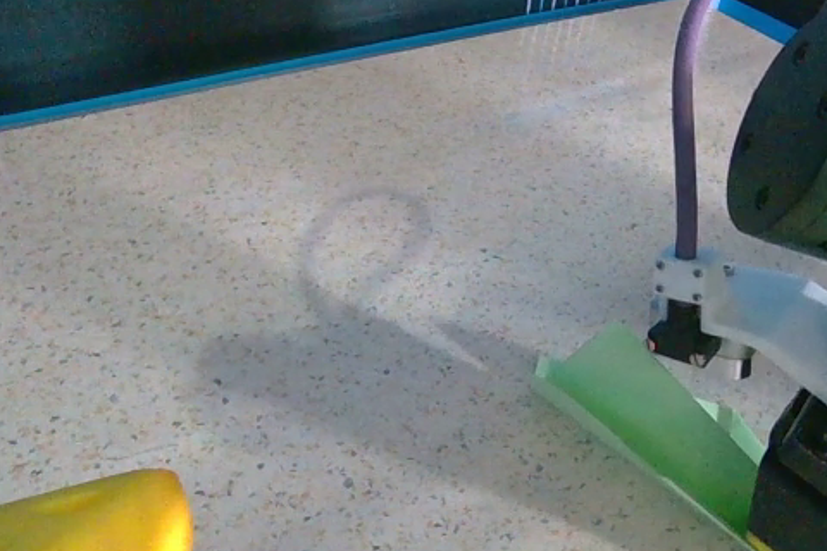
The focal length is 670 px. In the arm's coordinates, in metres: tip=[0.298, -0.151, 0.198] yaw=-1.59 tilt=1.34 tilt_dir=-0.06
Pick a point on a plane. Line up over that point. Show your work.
Plane: at (676, 414)
Spot straight below the gripper: below the image
Gap right in the image ≈ 0.093 m
Gap up in the image ≈ 0.141 m
Image right, in the arm's axes = (cos(yaw), sin(yaw)) = (cos(-1.59), sin(-1.59)) = (-0.019, -1.000)
Image up, in the arm's axes = (-sin(yaw), cos(yaw)) = (1.000, -0.019)
Move = gap right × image right + gap up × image up = 0.093 × (-0.019, -1.000) + 0.141 × (1.000, -0.019) = (0.139, -0.096) m
New position = tip + move = (0.298, -0.151) + (0.139, -0.096) = (0.437, -0.247) m
Length of the move = √(0.139² + (-0.096)²) = 0.169 m
Lined up already (within 0.02 m)? 0.169 ≥ 0.02, so no
